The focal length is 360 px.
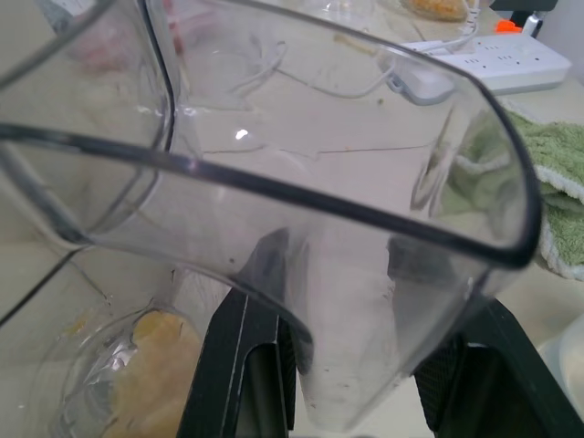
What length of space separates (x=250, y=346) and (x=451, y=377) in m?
0.037

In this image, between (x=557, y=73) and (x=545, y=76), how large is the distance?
1.6 centimetres

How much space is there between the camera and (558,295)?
0.775 ft

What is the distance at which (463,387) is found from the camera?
0.212 ft

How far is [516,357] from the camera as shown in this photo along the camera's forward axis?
59 mm

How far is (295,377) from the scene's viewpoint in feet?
0.240

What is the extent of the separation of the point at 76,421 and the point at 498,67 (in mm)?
469

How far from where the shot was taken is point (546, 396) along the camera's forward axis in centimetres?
5.5

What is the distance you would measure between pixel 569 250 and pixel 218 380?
0.281 meters

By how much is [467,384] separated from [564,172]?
10.13 inches

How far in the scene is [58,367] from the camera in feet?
0.543

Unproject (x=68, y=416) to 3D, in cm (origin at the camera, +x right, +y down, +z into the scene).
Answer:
(-9.3, 8.4, 15.0)

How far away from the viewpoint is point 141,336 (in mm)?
160

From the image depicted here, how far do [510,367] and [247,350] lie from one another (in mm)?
43

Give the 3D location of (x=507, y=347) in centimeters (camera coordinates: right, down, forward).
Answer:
(3.7, 2.2, 6.1)

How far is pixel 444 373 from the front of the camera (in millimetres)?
66

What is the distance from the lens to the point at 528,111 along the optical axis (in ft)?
1.275

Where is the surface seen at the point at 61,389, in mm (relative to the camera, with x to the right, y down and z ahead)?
(-101, 76, 159)
